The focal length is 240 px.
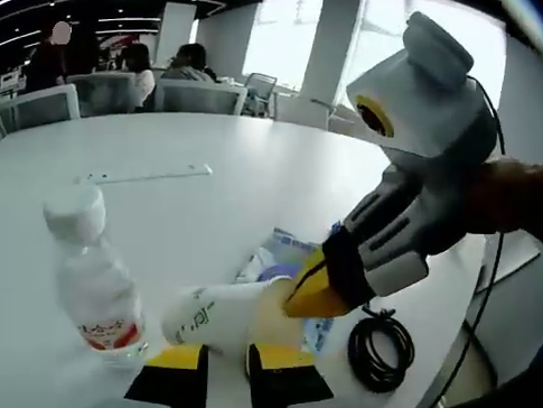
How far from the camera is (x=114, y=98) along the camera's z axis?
110.3 cm

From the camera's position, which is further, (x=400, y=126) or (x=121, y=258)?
(x=121, y=258)

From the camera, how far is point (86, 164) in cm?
44.3

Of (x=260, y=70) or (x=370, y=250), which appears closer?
(x=370, y=250)

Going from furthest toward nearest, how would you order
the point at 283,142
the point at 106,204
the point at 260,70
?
the point at 260,70, the point at 283,142, the point at 106,204

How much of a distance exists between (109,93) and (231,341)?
154.1 centimetres

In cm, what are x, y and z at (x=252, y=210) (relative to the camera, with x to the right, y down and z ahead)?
(-3.5, 1.1, 43.8)

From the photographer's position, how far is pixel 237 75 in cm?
418.9

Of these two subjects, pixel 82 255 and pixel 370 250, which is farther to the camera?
pixel 370 250

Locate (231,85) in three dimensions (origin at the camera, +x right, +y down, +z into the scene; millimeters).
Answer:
(-189, -621, 1115)

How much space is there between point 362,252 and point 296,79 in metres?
3.66

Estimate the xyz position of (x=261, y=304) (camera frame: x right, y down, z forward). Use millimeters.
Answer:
(-5, 59, 131)

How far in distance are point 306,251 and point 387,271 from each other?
10.27 inches

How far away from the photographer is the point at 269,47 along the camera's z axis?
3449 mm

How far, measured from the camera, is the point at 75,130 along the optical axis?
61.9 cm

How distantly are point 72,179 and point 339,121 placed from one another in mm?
2517

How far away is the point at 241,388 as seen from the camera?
181 mm

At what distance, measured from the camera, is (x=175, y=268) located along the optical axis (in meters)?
0.28

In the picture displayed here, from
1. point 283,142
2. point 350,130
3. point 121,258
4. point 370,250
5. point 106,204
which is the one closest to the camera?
point 370,250

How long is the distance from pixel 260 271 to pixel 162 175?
314 millimetres

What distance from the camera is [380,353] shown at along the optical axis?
0.25 m

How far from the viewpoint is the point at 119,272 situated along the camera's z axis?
0.11m

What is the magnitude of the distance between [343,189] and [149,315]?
1.805 ft
